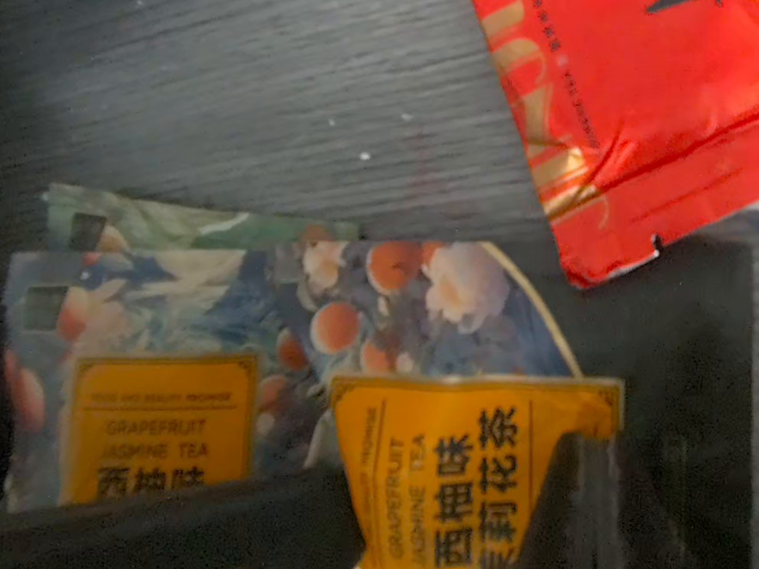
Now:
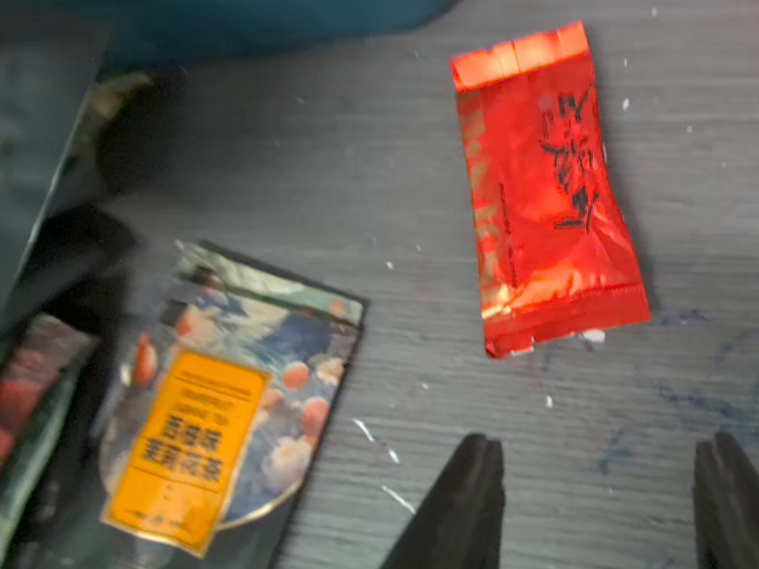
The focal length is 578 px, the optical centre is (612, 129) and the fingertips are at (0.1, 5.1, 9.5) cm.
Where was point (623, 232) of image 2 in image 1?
out of view
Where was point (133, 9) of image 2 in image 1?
out of view
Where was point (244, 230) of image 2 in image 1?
[128, 154]
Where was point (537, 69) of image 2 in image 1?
out of view
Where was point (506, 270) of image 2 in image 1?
[570, 118]
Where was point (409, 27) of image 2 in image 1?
out of view
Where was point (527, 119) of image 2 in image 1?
out of view
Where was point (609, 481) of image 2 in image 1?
out of view
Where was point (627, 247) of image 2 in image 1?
out of view
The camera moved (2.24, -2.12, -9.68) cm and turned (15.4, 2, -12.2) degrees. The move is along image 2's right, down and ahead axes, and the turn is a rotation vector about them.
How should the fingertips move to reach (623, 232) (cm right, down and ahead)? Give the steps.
In image 1: out of view, so can't triangulate
Depth ≈ 18.7 cm
Right of the camera ≈ 0.4 cm
Down from the camera ≈ 3.1 cm
From the fingertips = (right, down, depth) − fingertips = (0.4, 3.1, 18.7) − (0.1, 5.1, 9.5) = (0.3, -2.0, 9.2) cm
Is that point where the fingertips would close? no
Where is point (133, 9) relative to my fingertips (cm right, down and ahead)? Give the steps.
In image 1: out of view, so can't triangulate
Depth ≈ 21.2 cm
Right of the camera ≈ -17.5 cm
Down from the camera ≈ -4.1 cm
From the fingertips = (right, down, depth) − fingertips = (-17.5, -4.1, 21.2) − (0.1, 5.1, 9.5) = (-17.6, -9.2, 11.7) cm
Is that point where the fingertips would close? no
